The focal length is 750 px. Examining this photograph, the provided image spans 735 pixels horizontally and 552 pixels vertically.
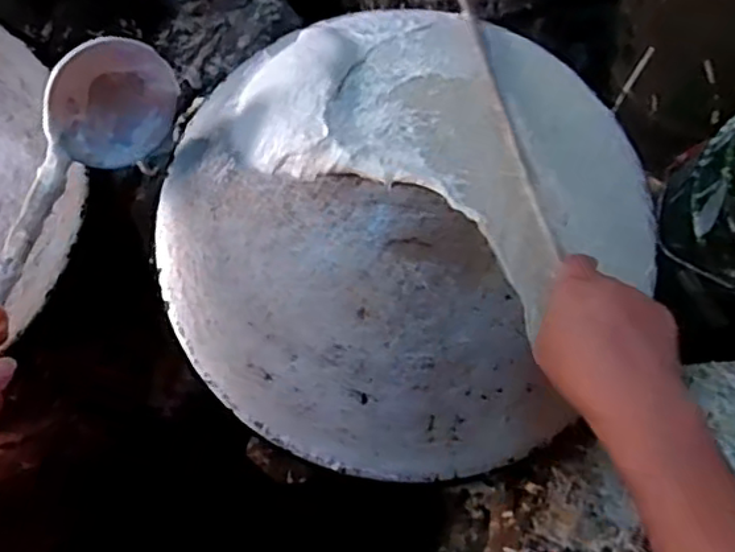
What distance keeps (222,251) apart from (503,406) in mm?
236

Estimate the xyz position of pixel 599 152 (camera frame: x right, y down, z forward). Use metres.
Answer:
(0.182, -0.096, 0.605)

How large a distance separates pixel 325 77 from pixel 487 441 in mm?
301

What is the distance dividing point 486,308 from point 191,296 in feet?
0.717

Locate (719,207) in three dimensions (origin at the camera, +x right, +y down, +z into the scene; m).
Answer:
(0.320, -0.061, 0.704)

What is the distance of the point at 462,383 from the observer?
541mm

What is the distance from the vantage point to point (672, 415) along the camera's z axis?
421mm

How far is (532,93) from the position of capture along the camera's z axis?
2.030ft

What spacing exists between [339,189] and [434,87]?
0.117 metres

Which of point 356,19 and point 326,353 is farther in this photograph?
point 356,19

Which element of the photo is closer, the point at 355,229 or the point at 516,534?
the point at 355,229

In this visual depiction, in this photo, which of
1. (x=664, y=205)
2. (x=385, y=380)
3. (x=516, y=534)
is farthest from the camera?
(x=664, y=205)

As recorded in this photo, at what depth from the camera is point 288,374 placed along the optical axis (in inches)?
21.24

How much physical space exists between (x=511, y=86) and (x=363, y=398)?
11.05 inches

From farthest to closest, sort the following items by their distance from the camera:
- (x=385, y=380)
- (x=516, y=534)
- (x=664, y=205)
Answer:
(x=664, y=205), (x=516, y=534), (x=385, y=380)

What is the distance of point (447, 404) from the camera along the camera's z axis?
538 millimetres

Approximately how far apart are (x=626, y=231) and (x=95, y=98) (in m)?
0.407

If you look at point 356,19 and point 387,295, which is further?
point 356,19

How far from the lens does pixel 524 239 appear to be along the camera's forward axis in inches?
22.51

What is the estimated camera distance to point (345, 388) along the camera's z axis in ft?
1.755

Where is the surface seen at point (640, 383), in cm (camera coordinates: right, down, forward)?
(15.5, 6.2, 43.5)

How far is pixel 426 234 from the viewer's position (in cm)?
56.5

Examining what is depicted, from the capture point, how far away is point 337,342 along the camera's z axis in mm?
543
